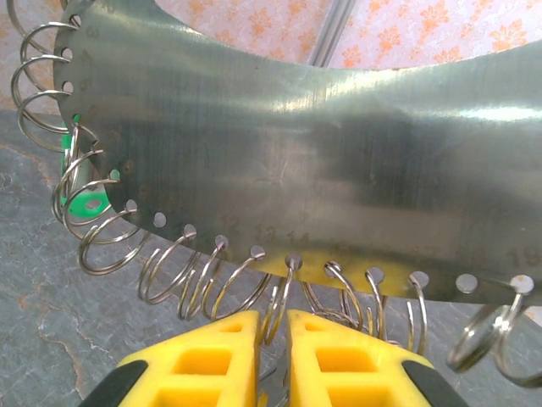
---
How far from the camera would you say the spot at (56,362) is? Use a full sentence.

The camera sees the spot at (56,362) at a depth of 22.5 centimetres.

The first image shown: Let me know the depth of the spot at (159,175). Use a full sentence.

The estimated depth of the spot at (159,175) from the camera is 8.7 centimetres.

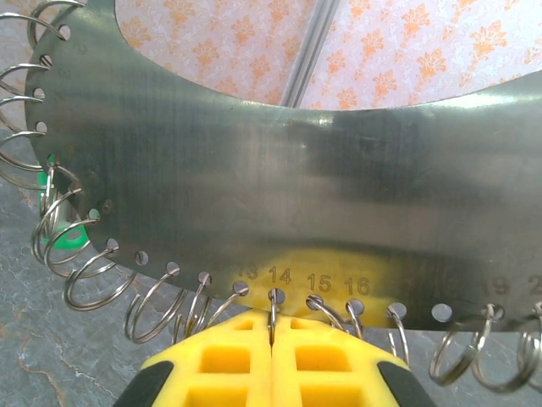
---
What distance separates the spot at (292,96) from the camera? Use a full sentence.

The distance between the lens and the spot at (292,96) is 83.9 centimetres.

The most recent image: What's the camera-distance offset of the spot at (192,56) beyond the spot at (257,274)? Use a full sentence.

The depth offset of the spot at (192,56) relative to the spot at (257,274) is 56.2 centimetres.

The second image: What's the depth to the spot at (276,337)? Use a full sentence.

The picture puts the spot at (276,337) at a depth of 7.3 centimetres.

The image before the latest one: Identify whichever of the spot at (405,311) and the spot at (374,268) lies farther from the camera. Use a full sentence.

Comparing how far the spot at (405,311) and the spot at (374,268) are from the camera, the farther is the spot at (405,311).

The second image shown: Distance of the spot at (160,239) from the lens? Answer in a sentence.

The distance from the camera to the spot at (160,239) comes out to 9.2 centimetres.

